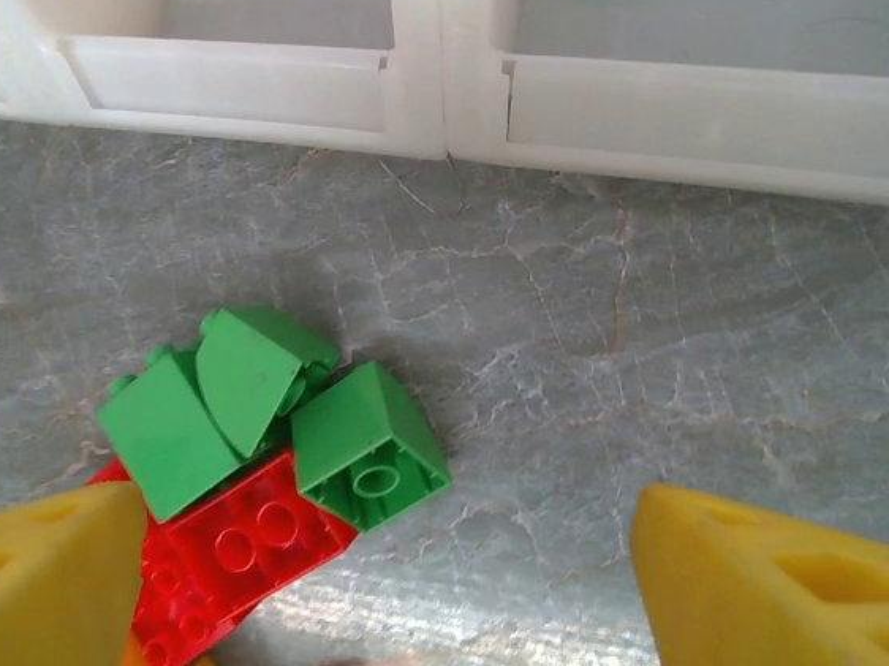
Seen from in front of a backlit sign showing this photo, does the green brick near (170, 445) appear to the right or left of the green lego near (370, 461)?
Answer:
Left.
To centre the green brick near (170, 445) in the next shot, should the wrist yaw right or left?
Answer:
Left.
